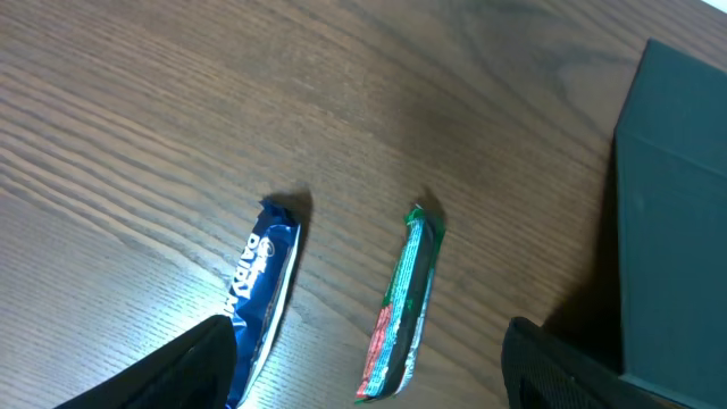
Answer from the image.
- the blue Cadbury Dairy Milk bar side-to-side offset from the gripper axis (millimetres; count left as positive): 67
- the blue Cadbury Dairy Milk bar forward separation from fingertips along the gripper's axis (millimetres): 122
